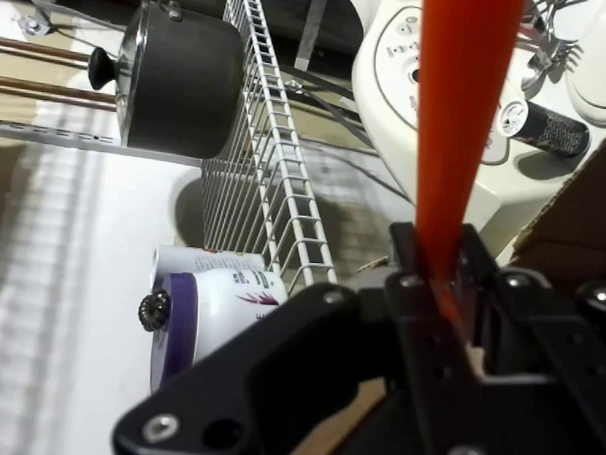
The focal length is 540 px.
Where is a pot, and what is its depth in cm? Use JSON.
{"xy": [174, 72], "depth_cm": 62.2}
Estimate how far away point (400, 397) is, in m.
0.092
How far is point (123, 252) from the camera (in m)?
0.749
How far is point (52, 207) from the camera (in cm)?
76.0
